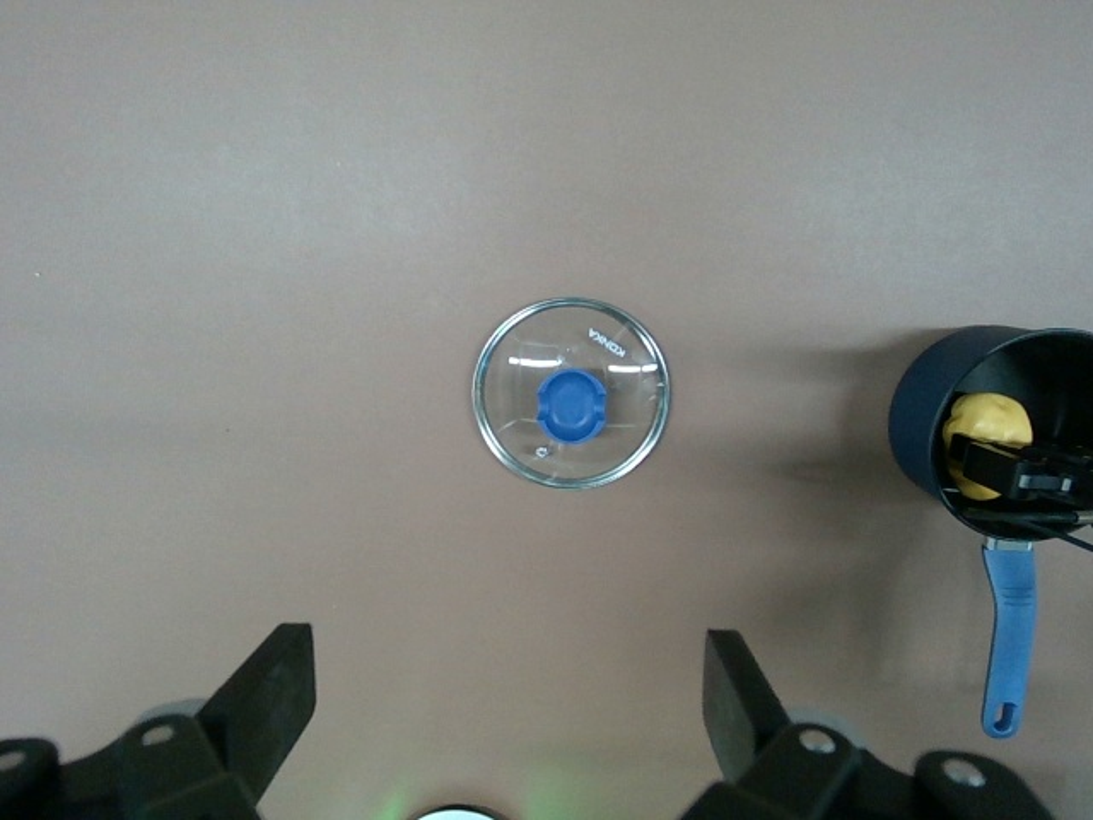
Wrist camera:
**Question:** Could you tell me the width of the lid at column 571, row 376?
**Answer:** Close to 17.2cm.

